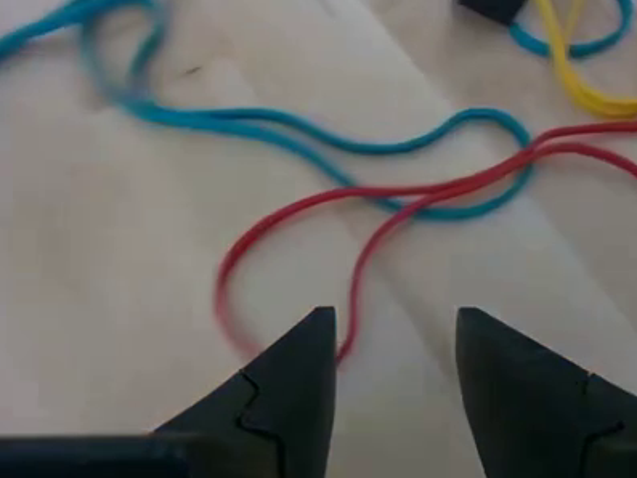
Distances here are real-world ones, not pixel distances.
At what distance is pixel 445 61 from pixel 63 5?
118 millimetres

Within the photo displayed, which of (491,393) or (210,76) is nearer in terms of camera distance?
(491,393)

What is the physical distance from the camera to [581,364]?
0.395 feet

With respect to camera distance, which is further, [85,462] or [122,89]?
[122,89]

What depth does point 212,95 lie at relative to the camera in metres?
0.151

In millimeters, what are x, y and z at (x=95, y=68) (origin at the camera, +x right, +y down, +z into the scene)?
(-65, -50, 155)

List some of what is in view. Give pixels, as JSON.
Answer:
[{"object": "red band", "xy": [477, 186]}]

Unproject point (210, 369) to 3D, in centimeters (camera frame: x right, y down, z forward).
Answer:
(-2.5, 3.0, 12.2)

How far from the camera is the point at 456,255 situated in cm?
13.2

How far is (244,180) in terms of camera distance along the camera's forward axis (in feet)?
0.461

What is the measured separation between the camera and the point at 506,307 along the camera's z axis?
0.126 metres

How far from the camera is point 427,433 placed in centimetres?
11.5

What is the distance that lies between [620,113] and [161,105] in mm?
132

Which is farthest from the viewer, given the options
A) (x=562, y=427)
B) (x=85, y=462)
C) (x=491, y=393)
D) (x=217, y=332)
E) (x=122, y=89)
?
(x=122, y=89)

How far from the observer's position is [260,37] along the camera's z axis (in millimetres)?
159

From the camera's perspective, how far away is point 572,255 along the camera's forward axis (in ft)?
0.429

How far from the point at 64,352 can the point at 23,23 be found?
103 millimetres

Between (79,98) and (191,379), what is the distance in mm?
87
